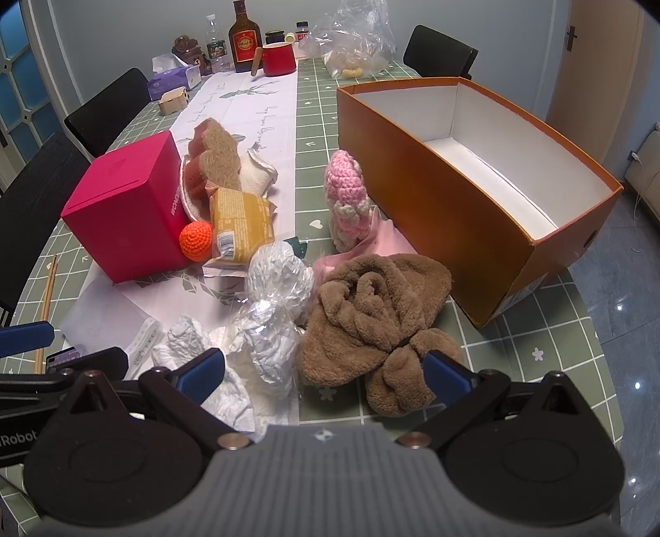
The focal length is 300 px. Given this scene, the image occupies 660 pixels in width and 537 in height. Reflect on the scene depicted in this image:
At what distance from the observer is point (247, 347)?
0.192 meters

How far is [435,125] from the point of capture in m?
0.427

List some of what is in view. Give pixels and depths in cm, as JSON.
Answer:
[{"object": "orange crochet ball", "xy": [196, 239], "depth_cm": 29.3}, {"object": "yellow packet", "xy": [241, 220], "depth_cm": 28.4}, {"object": "magenta cube box", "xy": [123, 215], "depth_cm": 25.2}, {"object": "brown fleece cloth", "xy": [371, 305], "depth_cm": 21.7}, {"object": "open orange box", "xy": [453, 215], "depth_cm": 23.4}]

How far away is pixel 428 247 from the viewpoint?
29.0cm

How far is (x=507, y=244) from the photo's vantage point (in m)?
0.189

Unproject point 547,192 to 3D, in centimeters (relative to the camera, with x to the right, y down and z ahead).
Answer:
(29.3, -11.3, 31.7)

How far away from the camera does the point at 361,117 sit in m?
0.308

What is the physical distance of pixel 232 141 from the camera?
1.255 ft

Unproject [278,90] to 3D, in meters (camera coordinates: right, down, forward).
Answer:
(-0.111, -0.456, 0.645)

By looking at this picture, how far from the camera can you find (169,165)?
0.295 m

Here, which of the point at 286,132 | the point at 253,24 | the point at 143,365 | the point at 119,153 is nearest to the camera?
the point at 143,365

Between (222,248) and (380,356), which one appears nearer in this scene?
(380,356)

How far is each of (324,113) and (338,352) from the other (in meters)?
0.490

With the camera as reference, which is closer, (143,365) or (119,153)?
(143,365)

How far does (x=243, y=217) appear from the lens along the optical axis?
288mm

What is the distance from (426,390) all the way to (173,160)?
0.339 meters

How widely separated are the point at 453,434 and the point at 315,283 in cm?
18.9

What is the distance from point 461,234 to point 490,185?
211 mm
